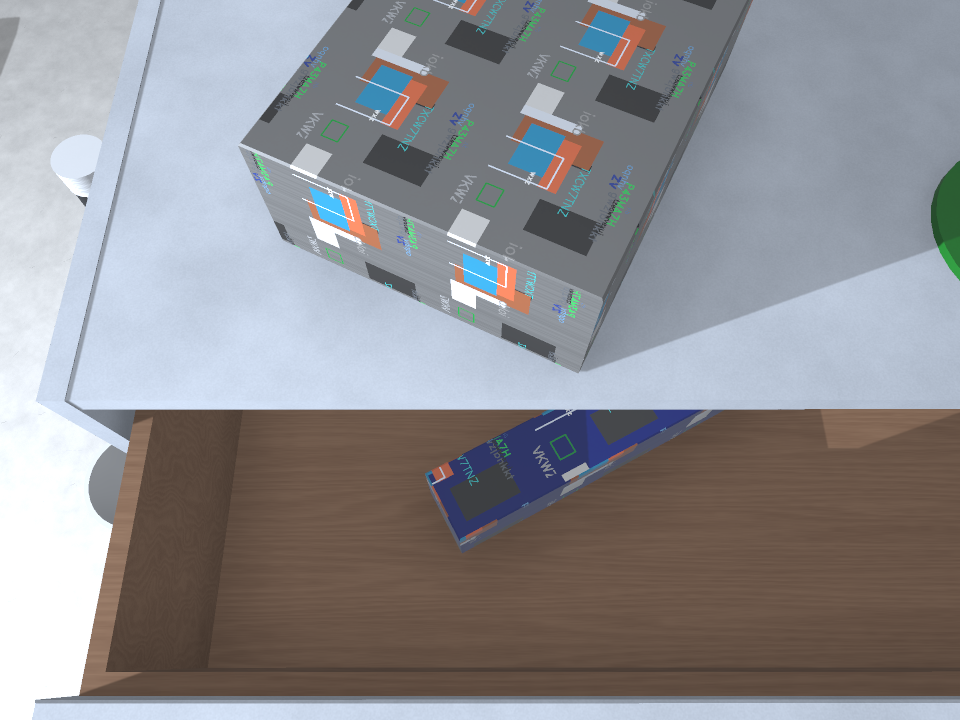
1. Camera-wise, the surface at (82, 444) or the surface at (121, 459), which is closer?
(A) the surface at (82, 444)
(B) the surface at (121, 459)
B
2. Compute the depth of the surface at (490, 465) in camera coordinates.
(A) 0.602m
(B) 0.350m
B
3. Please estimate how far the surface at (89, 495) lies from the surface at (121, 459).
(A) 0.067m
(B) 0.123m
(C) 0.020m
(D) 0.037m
D
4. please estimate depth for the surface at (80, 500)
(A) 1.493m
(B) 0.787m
A
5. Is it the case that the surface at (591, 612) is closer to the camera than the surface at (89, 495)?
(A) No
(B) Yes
B
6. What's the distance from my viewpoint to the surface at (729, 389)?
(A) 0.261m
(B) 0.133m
A
